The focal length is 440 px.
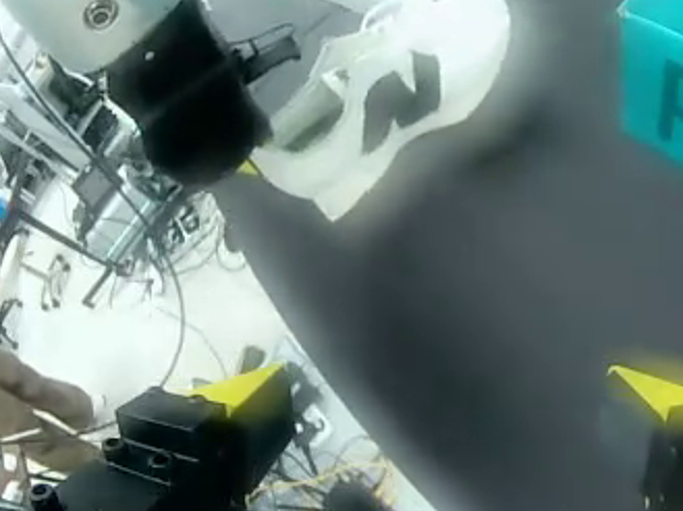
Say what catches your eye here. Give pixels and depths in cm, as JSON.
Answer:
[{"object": "shoe", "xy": [395, 94], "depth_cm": 36.0}]

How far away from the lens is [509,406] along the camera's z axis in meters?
0.344

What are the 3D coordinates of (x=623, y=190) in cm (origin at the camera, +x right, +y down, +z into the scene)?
(26.7, -6.0, 35.3)

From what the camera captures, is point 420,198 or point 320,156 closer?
point 320,156

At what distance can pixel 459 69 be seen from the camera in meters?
0.361

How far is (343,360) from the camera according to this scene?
448 mm

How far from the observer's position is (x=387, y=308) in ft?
1.456

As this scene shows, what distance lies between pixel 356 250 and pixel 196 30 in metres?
0.316

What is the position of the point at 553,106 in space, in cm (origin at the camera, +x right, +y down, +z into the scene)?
(23.2, -16.7, 42.8)

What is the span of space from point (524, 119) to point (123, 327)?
2163mm

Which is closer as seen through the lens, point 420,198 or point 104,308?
point 420,198

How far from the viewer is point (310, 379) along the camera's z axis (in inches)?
47.78

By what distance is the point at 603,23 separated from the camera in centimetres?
43.3

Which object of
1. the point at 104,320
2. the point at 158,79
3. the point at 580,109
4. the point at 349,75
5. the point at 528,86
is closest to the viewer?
the point at 158,79

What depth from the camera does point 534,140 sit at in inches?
16.75

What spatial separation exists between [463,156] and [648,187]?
0.205 metres

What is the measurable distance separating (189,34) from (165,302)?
1.884 m

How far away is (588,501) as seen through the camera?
27.6cm
